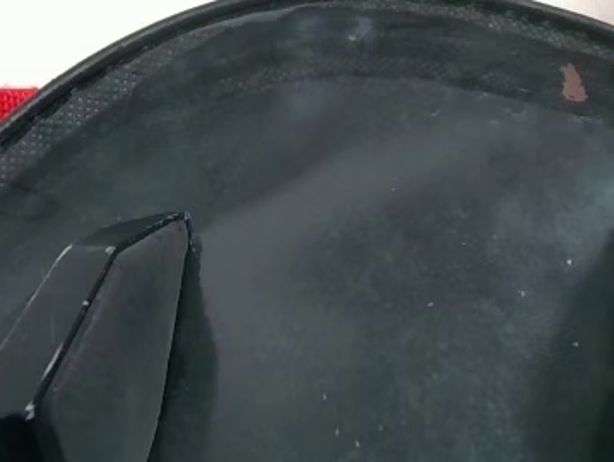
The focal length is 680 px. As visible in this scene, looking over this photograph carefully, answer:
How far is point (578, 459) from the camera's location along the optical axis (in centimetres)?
9.2

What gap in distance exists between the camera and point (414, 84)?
4.60 inches

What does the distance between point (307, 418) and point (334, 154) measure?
4.3 cm

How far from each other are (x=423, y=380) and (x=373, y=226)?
0.082ft

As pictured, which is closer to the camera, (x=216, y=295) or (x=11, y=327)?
(x=11, y=327)

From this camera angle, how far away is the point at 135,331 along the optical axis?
8.0cm

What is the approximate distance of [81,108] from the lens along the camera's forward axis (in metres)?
0.112

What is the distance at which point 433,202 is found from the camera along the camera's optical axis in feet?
0.355

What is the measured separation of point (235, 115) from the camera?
115 mm

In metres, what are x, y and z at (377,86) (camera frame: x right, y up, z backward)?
(0.012, 0.025, -0.117)

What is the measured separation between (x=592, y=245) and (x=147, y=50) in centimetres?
8.0

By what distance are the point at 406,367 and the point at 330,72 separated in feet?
0.172

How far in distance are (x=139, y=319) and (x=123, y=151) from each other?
0.128 feet

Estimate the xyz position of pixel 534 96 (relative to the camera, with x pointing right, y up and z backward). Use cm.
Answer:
(4.0, 2.4, -11.5)

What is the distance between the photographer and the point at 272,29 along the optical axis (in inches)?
4.69

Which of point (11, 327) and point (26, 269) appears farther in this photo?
point (26, 269)

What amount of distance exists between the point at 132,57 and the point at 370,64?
0.134 ft

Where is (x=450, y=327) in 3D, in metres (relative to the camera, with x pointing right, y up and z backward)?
(0.021, -0.014, -0.099)

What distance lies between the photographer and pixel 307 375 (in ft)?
0.319

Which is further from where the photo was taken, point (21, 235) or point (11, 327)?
point (21, 235)

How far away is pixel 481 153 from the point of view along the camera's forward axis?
0.366 ft
